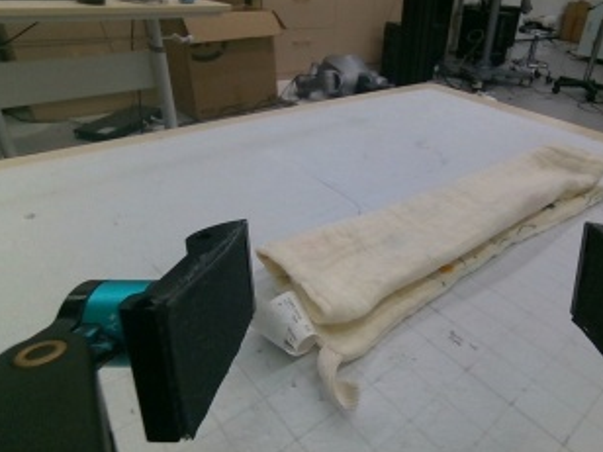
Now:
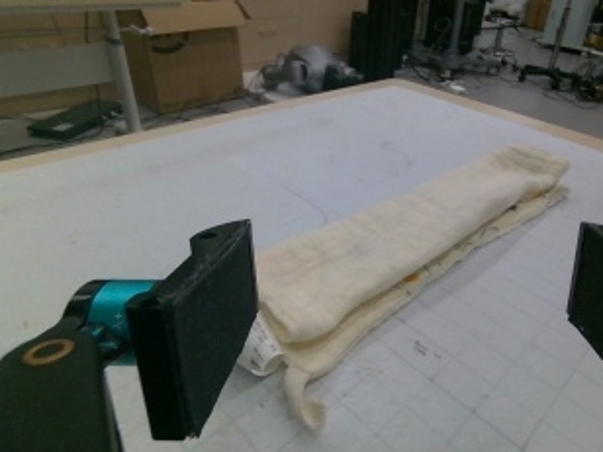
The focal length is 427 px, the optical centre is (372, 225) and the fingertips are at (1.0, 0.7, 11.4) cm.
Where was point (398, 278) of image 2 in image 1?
[433, 268]
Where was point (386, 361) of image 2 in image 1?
[420, 348]
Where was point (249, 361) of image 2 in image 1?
[283, 340]
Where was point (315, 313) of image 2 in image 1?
[349, 296]
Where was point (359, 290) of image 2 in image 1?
[394, 277]
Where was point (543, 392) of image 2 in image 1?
[585, 388]
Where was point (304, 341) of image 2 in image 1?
[337, 323]
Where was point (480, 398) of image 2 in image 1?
[518, 391]
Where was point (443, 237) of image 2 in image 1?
[480, 229]
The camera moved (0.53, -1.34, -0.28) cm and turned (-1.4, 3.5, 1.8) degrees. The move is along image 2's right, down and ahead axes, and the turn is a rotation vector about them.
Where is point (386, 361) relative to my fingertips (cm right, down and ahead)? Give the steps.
In image 1: (420, 348)
Lens distortion: small
Without the rotation = (420, 348) rotated by (1.4, -3.5, -1.8) degrees = (397, 335)
Shift in y = 335 − 361 = -26 px
Pixels from centre = 335 − 225 = 110 px
Depth = (focal length × move down − pixels from centre × move ahead) ÷ shift = (427 × (-1.34) − 110 × (-0.28)) ÷ (-26) = (-572.18 − (-30.8)) ÷ (-26) = -541.38 ÷ (-26) = 20.8 cm
Right of the camera = (x − centre x) × depth ÷ focal length = (386 − 372) × 20.8 ÷ 427 = 0.7 cm
Down from the camera = (y − centre y) × depth ÷ focal length = (361 − 225) × 20.8 ÷ 427 = 6.6 cm
From the fingertips = (right, down, depth) − fingertips = (0.7, 6.6, 20.8) − (1.0, 0.7, 11.4) = (-0.3, 5.9, 9.4) cm
If I closed now, would that point be between the fingertips? no
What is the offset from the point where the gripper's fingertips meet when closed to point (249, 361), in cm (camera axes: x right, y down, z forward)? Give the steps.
In image 1: (283, 340)
Lens distortion: small
Without the rotation = (283, 340) rotated by (1.4, -3.5, -1.8) degrees = (260, 334)
Shift in y = 334 − 361 = -27 px
Pixels from centre = 334 − 225 = 109 px
Depth = (focal length × move down − pixels from centre × move ahead) ÷ shift = (427 × (-1.34) − 109 × (-0.28)) ÷ (-27) = (-572.18 − (-30.52)) ÷ (-27) = -541.66 ÷ (-27) = 20.1 cm
Right of the camera = (x − centre x) × depth ÷ focal length = (249 − 372) × 20.1 ÷ 427 = -5.8 cm
Down from the camera = (y − centre y) × depth ÷ focal length = (361 − 225) × 20.1 ÷ 427 = 6.4 cm
From the fingertips = (right, down, depth) − fingertips = (-5.8, 6.4, 20.1) − (1.0, 0.7, 11.4) = (-6.8, 5.7, 8.7) cm
If I closed now, would that point be between the fingertips? no
